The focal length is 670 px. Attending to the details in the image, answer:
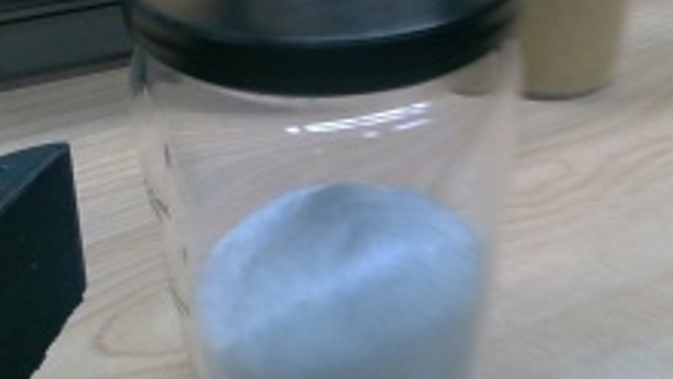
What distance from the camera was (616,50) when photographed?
0.218 m

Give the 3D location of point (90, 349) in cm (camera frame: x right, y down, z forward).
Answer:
(-5.2, 3.4, 14.2)

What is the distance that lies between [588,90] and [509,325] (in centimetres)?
10.6

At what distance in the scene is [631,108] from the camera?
0.683ft

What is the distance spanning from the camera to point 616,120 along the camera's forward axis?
20.3 cm

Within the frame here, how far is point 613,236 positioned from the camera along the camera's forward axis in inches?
6.49

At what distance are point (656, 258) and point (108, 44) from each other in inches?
7.81

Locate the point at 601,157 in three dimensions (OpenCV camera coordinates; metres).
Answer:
(0.075, -0.009, 0.189)

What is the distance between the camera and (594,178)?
0.182 metres

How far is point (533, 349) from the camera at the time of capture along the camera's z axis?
5.52 inches

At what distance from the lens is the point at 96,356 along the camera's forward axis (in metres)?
0.141

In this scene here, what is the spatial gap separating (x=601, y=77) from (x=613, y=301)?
0.096 m

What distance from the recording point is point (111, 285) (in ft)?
0.513

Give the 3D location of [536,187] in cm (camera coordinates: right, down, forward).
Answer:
(5.4, -0.1, 18.0)

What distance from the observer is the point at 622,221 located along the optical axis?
0.169m
